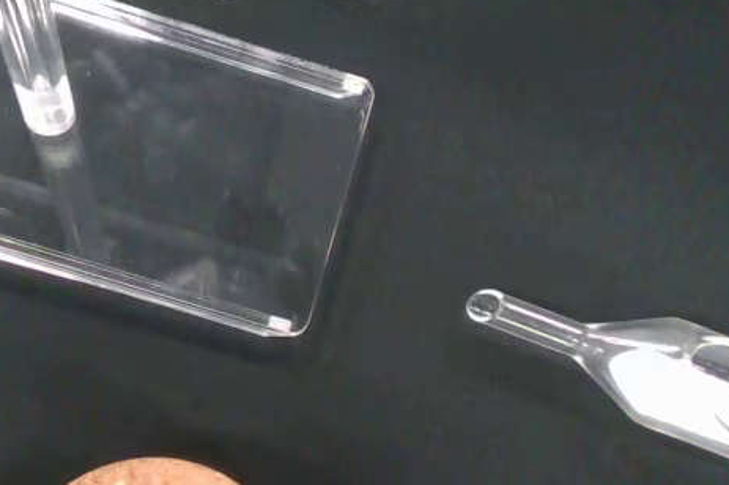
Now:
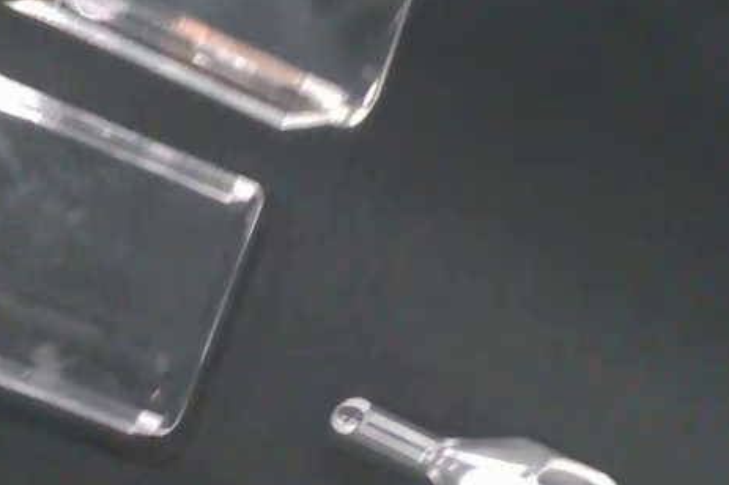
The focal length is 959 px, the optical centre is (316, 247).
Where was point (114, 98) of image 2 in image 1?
[213, 3]
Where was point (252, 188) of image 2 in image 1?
[361, 83]
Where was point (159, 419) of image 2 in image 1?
[290, 321]
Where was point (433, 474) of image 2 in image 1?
[580, 359]
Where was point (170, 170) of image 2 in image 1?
[277, 73]
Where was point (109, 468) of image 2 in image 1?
[246, 373]
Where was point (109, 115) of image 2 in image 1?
[208, 25]
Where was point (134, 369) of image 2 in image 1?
[260, 275]
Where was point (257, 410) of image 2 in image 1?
[387, 306]
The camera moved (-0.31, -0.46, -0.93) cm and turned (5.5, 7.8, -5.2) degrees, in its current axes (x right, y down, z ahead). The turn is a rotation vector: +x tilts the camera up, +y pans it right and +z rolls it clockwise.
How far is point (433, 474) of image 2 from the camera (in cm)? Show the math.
Match in image 1: (580, 359)
Lens distortion: small
With the camera's turn undone = (580, 359) rotated by (-5.5, -7.8, 5.2) degrees = (432, 467)
Disparity in y = 467 − 474 = -7 px, too small to triangulate
Depth ≈ 32.5 cm
